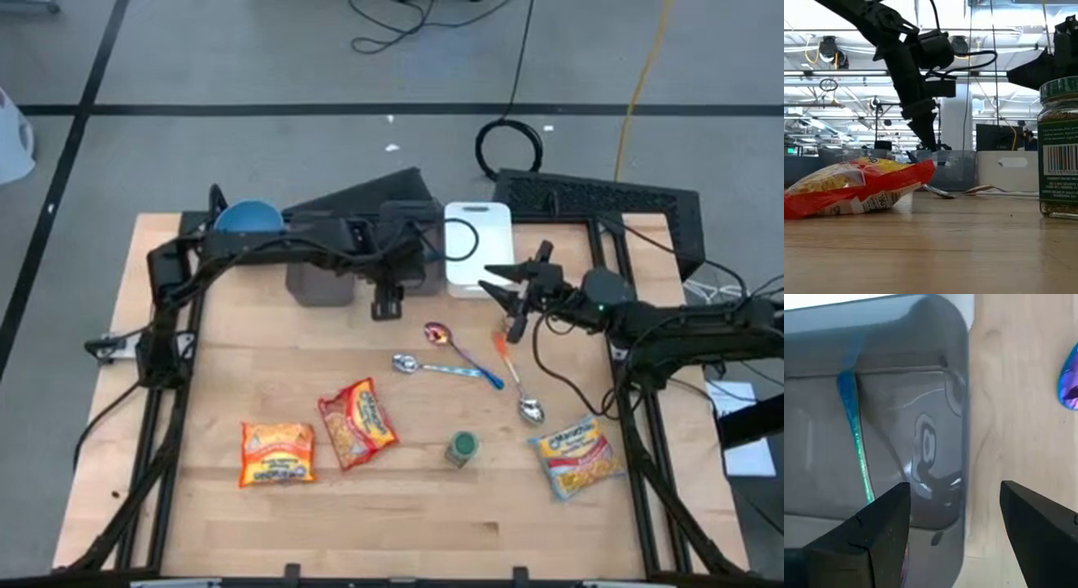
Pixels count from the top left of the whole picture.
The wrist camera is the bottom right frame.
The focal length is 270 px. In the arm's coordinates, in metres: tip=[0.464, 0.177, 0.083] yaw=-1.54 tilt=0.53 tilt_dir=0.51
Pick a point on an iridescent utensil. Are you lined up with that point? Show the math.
Iridescent utensil: pixel (855, 434)
Going straight down, the gripper lands at: (973, 482)
Error right in the picture ~ -0.091 m
Error up in the picture ~ 0.038 m
Picture right, in the arm's axes = (cos(yaw), sin(yaw)) = (cos(-1.54), sin(-1.54)) = (0.031, -1.000)
Picture up, in the arm's axes = (-sin(yaw), cos(yaw)) = (1.000, 0.031)
Move = error right * picture right + error up * picture up = -0.091 * (0.031, -1.000) + 0.038 * (1.000, 0.031) = (0.035, 0.092) m
Target = tip + move = (0.464, 0.177) + (0.035, 0.092) = (0.499, 0.269) m
Distance to move = sqrt(0.035**2 + 0.092**2) = 0.098 m
Lined up (within 0.02 m)? 0.098 >= 0.02, so no
